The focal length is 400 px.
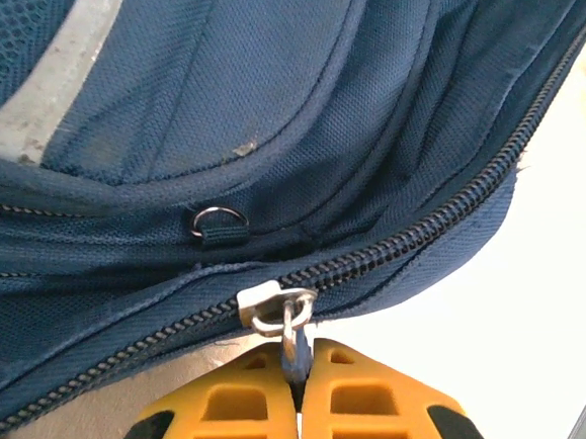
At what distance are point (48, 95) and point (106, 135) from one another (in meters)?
0.01

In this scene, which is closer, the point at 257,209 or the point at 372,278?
the point at 372,278

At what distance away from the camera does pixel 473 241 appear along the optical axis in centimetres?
10.3

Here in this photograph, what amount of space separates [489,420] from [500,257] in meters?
0.07

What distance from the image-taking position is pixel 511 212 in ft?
0.61

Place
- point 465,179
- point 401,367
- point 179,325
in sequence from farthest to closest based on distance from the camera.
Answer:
point 401,367 → point 465,179 → point 179,325

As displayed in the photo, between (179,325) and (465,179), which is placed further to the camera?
(465,179)

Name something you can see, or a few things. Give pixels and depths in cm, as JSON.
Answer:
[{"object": "silver slider", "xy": [274, 302], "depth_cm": 7.5}]

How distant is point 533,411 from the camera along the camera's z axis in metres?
0.17

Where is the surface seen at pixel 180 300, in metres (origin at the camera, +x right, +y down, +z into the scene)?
(-0.023, 0.016, 0.079)

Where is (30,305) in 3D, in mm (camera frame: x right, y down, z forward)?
(-67, 22, 101)

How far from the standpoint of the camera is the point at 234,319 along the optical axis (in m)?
0.08

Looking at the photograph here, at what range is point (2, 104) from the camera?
0.09 metres

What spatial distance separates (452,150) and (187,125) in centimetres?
7.2

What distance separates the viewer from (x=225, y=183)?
104 mm

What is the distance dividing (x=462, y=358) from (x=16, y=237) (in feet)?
0.52

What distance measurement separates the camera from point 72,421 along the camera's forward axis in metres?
0.11

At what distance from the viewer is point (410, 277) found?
9.7cm
